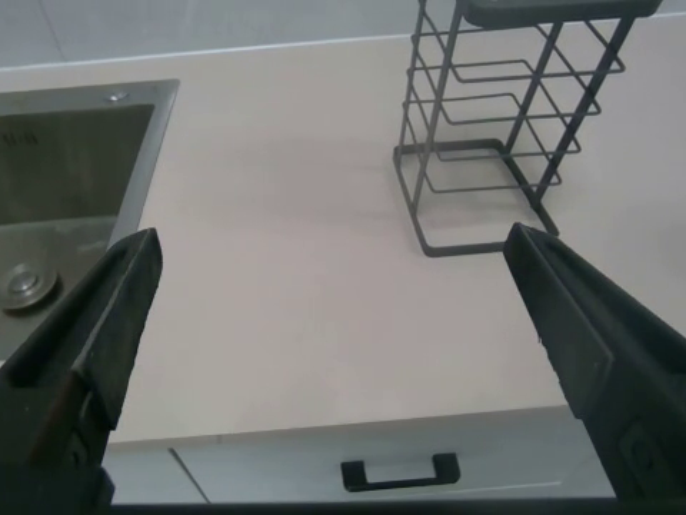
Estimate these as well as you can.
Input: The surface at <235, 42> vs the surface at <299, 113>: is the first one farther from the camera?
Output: yes
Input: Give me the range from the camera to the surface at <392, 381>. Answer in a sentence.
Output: In camera coordinates, the surface at <392, 381> has a depth of 33.3 centimetres.
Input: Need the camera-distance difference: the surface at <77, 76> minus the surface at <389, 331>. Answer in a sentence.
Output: Behind the surface at <389, 331>, at a greater camera distance, sits the surface at <77, 76>, by 30.4 centimetres.
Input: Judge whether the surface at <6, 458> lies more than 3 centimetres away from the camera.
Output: yes
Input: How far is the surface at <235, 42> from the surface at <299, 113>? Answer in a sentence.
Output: The actual distance between the surface at <235, 42> and the surface at <299, 113> is close to 22.9 centimetres.
